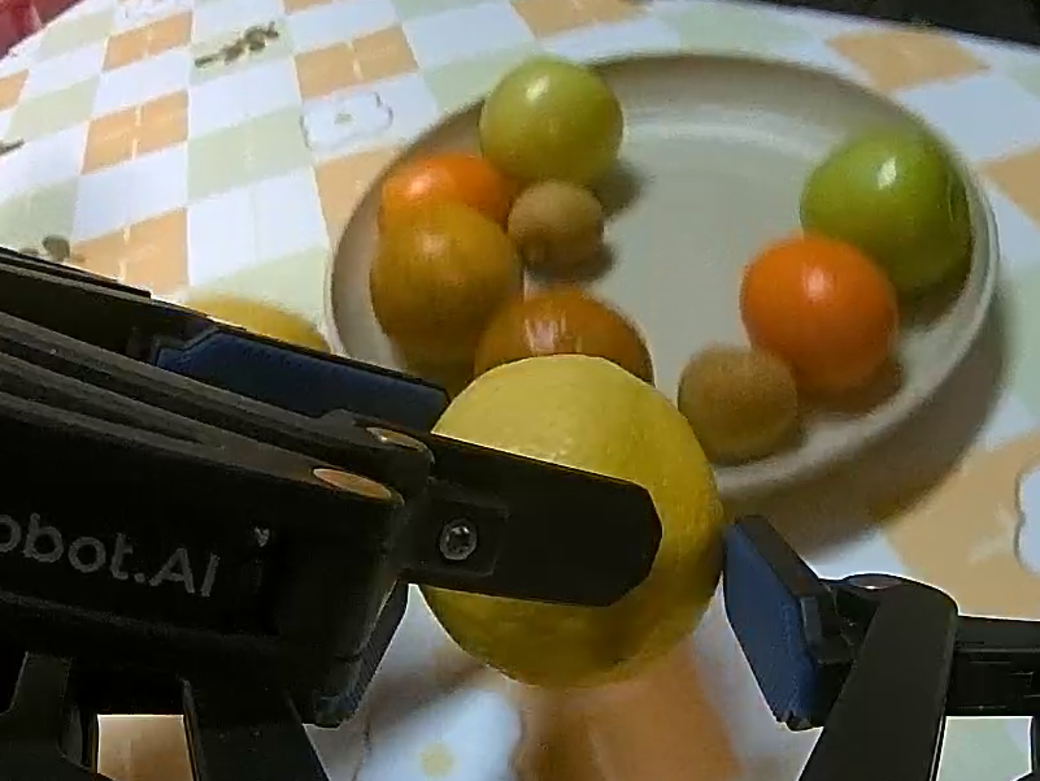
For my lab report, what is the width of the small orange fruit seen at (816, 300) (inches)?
1.7
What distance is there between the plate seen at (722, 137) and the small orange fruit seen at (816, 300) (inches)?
4.7
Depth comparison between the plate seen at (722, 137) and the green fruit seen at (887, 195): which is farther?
plate
